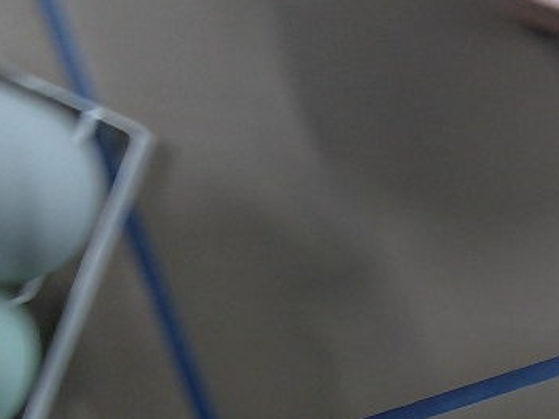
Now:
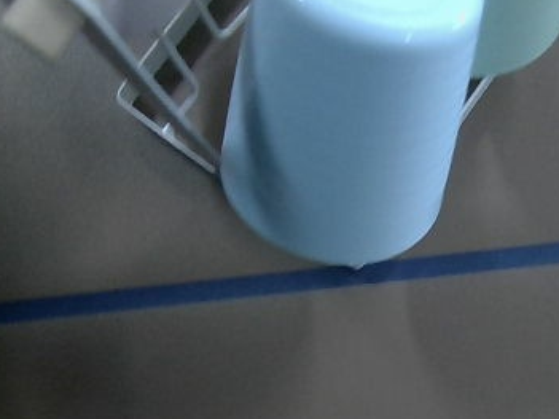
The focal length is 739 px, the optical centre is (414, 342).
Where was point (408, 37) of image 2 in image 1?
out of view
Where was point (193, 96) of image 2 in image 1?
out of view
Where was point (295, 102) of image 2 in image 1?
out of view
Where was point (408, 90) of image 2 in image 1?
out of view
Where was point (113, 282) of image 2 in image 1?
out of view
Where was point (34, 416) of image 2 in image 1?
out of view
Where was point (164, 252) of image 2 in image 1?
out of view
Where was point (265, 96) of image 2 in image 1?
out of view
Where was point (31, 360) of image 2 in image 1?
out of view
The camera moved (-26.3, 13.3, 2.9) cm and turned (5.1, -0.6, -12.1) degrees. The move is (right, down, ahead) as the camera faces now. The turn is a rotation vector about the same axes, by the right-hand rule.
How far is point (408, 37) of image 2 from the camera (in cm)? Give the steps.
Same point in image 1: out of view, so can't triangulate
Estimated depth ≈ 18.0 cm
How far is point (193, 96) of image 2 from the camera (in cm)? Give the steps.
Same point in image 1: out of view, so can't triangulate
Estimated depth ≈ 33.1 cm
